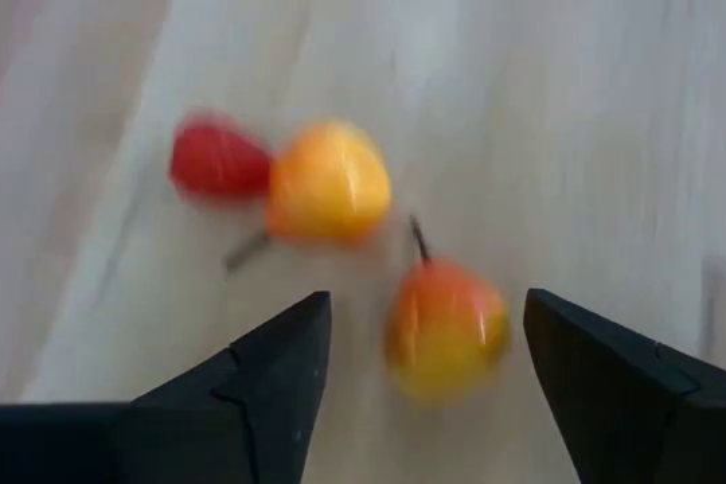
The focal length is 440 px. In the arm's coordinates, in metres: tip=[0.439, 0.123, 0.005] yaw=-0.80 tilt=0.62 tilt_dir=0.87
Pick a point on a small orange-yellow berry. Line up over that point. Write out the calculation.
Small orange-yellow berry: pixel (442, 330)
Spot straight below the gripper: (439, 313)
Offset right in the picture ~ 0.000 m
Offset up in the picture ~ -0.006 m
Picture right, in the arm's axes = (cos(yaw), sin(yaw)) = (cos(-0.80), sin(-0.80)) = (0.697, -0.717)
Picture up, in the arm's axes = (-sin(yaw), cos(yaw)) = (0.717, 0.697)
Move = offset right * picture right + offset up * picture up = 0.000 * (0.697, -0.717) + (-0.006) * (0.717, 0.697) = (-0.004, -0.004) m
Target = tip + move = (0.439, 0.123) + (-0.004, -0.004) = (0.435, 0.119) m
Distance to move = sqrt((-0.004)**2 + (-0.004)**2) = 0.006 m
Lined up before moving (within 0.02 m)? 0.006 < 0.02, so yes
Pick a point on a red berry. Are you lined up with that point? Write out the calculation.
Red berry: pixel (218, 160)
Spot straight below the gripper: (439, 313)
Offset right in the picture ~ -0.056 m
Offset up in the picture ~ 0.038 m
Picture right, in the arm's axes = (cos(yaw), sin(yaw)) = (cos(-0.80), sin(-0.80)) = (0.697, -0.717)
Picture up, in the arm's axes = (-sin(yaw), cos(yaw)) = (0.717, 0.697)
Move = offset right * picture right + offset up * picture up = -0.056 * (0.697, -0.717) + 0.038 * (0.717, 0.697) = (-0.012, 0.067) m
Target = tip + move = (0.439, 0.123) + (-0.012, 0.067) = (0.427, 0.190) m
Distance to move = sqrt((-0.012)**2 + 0.067**2) = 0.068 m
Lined up (within 0.02 m)? 0.068 >= 0.02, so no
